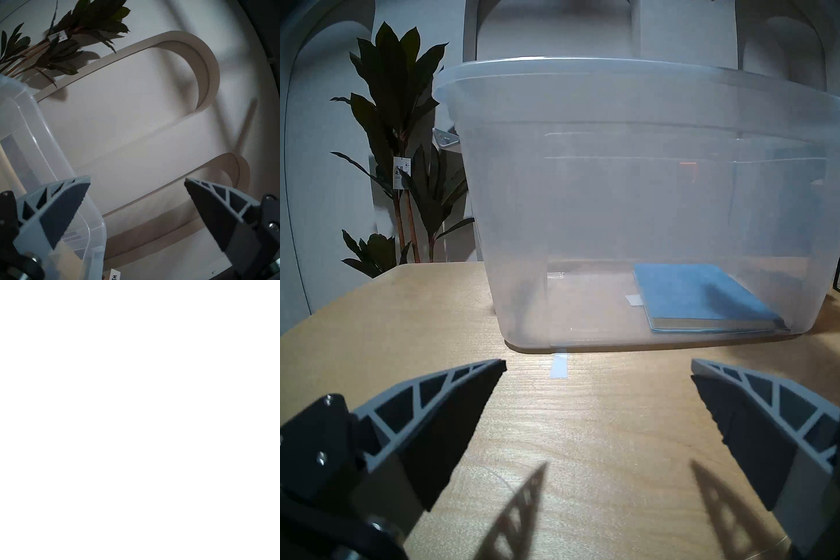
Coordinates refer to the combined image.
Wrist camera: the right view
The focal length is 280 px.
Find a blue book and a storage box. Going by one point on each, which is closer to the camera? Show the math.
Blue book: pixel (702, 298), depth ≈ 25.1 cm
Storage box: pixel (638, 160), depth ≈ 19.9 cm
Comparison: 19.9 < 25.1
Closer to the camera: storage box
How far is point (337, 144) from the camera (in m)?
1.089
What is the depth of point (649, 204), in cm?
21.3
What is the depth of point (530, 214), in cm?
21.1
